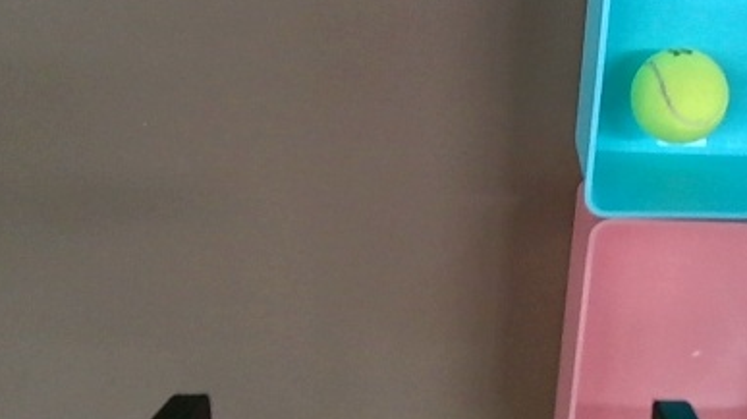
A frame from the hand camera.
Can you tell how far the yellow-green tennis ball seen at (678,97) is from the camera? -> 48.9 cm.
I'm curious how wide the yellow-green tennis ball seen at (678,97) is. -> 6.4 cm.
